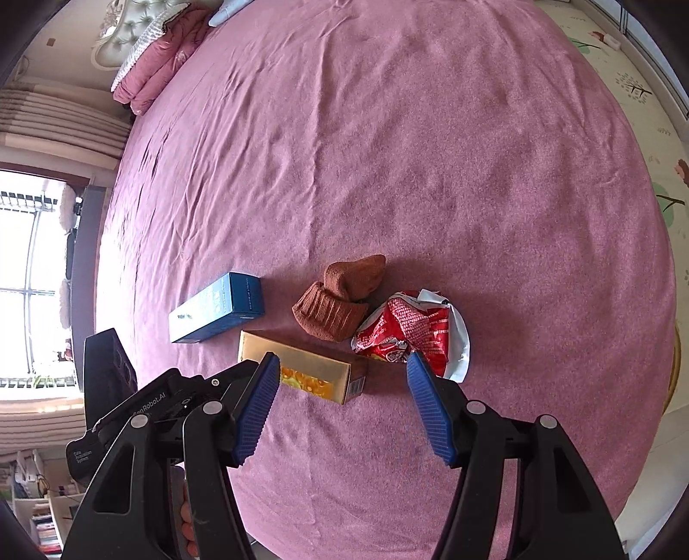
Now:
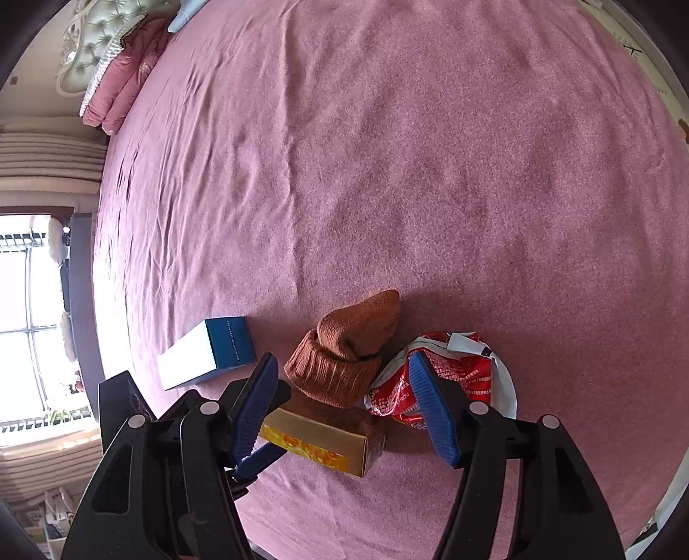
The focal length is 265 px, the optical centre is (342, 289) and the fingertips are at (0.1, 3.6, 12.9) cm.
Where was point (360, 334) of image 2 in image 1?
[355, 278]
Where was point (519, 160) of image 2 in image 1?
[483, 173]
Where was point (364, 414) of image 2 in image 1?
[350, 353]
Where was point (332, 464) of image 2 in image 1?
[319, 392]
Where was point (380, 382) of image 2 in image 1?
[366, 326]
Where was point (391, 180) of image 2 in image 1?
[389, 181]
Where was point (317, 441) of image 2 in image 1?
[309, 370]
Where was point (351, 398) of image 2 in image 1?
[341, 334]
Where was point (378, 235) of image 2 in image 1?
[375, 219]
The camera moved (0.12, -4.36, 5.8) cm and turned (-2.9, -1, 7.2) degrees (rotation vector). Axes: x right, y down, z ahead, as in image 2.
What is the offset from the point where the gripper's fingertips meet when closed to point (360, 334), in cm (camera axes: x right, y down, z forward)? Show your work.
Match in image 1: (355, 278)
Lens distortion: small
Without the rotation = (355, 278) rotated by (2.9, 1, -7.2) degrees = (357, 263)
Disparity in y = 263 - 334 = -71 px
Pixels from centre = 263 - 289 = -26 px
Depth = (focal length * move down - pixels from centre * move ahead) / disparity = (265 * (-4.36) - (-26) * 5.8) / (-71) = (-1155.4 - (-150.8)) / (-71) = -1004.6 / (-71) = 14.1 cm
Right of the camera = (x - centre x) * depth / focal length = (360 - 342) * 14.1 / 265 = 1.0 cm
Down from the camera = (y - centre y) * depth / focal length = (334 - 289) * 14.1 / 265 = 2.4 cm
From the fingertips = (right, down, depth) - fingertips = (1.0, 2.4, 14.1) - (0.1, 3.6, 12.9) = (0.9, -1.2, 1.2) cm
If I closed now, would that point be between the fingertips? no
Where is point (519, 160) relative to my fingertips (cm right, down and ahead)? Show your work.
Match in image 1: (483, 173)
Lens distortion: too large to triangulate
Depth: about 12.0 cm
Right of the camera: about 10.7 cm
Down from the camera: about -7.8 cm
From the fingertips = (right, down, depth) - fingertips = (10.7, -7.8, 12.0) - (0.1, 3.6, 12.9) = (10.6, -11.4, -0.9) cm
If I closed now, would that point be between the fingertips? no
